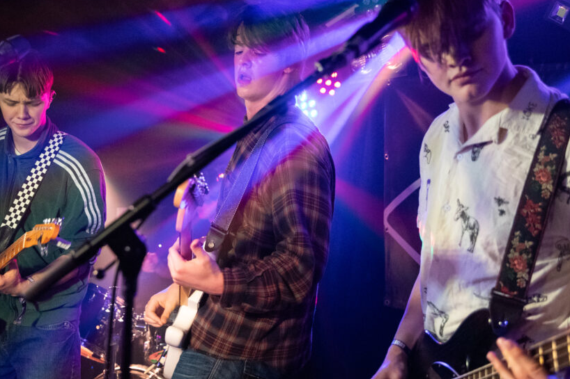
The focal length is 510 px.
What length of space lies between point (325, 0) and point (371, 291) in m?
2.39

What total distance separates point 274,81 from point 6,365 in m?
2.20

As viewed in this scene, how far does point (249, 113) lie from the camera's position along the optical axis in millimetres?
2494

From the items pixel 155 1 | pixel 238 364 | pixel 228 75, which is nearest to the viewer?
pixel 238 364

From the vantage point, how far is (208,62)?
212 inches

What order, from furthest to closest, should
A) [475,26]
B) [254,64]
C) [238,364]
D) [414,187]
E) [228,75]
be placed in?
[228,75] → [414,187] → [254,64] → [238,364] → [475,26]

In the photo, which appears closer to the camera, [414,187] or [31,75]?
[31,75]

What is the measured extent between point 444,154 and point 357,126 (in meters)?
2.40

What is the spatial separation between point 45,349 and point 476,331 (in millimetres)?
2294

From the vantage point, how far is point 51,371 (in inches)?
107

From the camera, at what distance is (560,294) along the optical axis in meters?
1.43

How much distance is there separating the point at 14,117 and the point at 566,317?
300 centimetres

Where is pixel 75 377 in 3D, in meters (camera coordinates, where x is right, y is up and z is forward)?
(-1.22, -1.09, 2.90)

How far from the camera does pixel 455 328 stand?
1618 mm

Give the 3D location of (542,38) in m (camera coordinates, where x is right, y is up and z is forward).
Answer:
(1.60, 0.94, 3.24)

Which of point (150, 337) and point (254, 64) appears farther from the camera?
point (150, 337)

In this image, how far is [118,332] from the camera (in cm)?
424

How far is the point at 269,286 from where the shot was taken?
1866 mm

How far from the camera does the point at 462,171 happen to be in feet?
5.54

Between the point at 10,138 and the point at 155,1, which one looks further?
the point at 155,1

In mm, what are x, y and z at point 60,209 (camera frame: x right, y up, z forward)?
(-1380, -125, 3023)

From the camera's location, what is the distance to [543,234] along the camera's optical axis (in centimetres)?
144

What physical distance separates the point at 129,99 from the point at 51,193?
2.94 meters
